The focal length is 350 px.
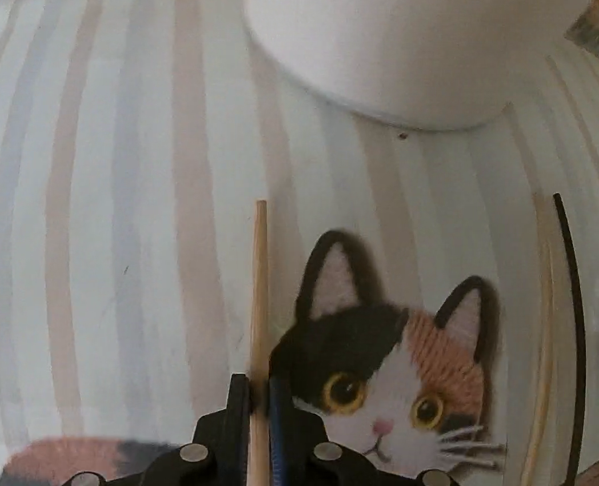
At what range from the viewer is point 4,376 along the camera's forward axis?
0.362 ft

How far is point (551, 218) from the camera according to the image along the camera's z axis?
0.530ft

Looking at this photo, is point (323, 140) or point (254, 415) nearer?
point (254, 415)

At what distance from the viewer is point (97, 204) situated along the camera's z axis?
13.5 centimetres

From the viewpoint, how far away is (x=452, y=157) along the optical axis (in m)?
0.16

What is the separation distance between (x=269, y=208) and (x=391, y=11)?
0.09 m

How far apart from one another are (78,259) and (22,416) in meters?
0.08

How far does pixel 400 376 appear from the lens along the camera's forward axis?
13.2cm

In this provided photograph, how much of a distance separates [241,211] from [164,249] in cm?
3.5

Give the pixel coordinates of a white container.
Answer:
[414,8]

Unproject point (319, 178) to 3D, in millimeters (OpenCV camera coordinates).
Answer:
(9, -28, 148)

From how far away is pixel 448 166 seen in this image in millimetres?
158

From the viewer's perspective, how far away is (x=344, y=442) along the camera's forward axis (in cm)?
12.2

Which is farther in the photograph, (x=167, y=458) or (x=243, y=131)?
(x=243, y=131)

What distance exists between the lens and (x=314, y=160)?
0.15 metres

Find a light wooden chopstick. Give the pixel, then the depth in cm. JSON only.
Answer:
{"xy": [258, 305], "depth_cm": 12.8}

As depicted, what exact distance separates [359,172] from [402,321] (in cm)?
6.6

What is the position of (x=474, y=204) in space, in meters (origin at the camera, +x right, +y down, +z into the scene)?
(0.085, -0.021, 0.155)

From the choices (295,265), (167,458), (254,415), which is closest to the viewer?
(167,458)
